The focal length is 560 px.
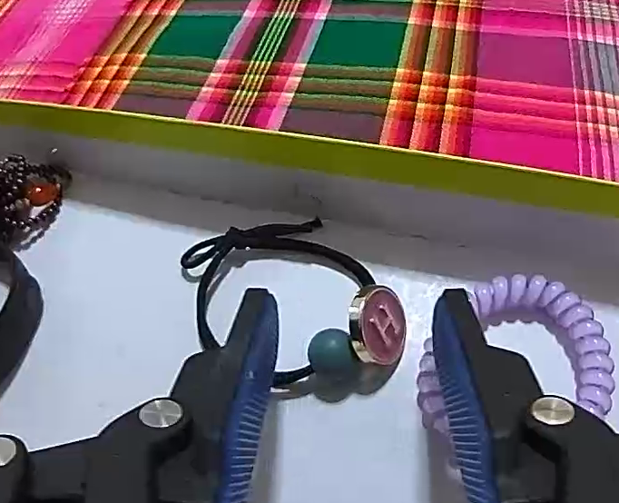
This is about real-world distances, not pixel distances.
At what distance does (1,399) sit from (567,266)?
6.84 inches

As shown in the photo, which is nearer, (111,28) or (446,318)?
(446,318)

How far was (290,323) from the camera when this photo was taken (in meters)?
0.155

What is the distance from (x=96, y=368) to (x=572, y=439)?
0.130 meters

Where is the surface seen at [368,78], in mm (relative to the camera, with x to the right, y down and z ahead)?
(22, -65, 205)

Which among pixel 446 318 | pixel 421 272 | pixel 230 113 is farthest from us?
pixel 230 113

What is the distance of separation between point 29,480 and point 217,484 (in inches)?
1.15

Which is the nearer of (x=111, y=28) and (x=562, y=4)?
(x=562, y=4)

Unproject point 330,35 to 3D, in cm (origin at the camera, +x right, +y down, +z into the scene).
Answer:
(0.8, -9.0, 22.1)

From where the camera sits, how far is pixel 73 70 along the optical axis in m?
0.237

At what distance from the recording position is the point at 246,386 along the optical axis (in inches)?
3.80

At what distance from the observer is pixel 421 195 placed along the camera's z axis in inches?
5.86

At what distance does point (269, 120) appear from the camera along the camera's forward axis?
0.200m

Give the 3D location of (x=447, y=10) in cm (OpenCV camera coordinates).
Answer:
(6.0, -10.3, 22.0)

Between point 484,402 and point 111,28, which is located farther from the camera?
point 111,28

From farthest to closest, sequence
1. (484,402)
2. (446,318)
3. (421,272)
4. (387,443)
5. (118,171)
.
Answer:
(118,171), (421,272), (387,443), (446,318), (484,402)

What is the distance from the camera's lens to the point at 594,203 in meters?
0.131

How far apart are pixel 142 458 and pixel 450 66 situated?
0.592 feet

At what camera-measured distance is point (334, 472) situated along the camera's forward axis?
13.3 cm

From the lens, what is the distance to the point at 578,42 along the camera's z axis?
0.200 meters

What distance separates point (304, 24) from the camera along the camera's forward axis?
0.229 meters

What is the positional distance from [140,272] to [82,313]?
23mm
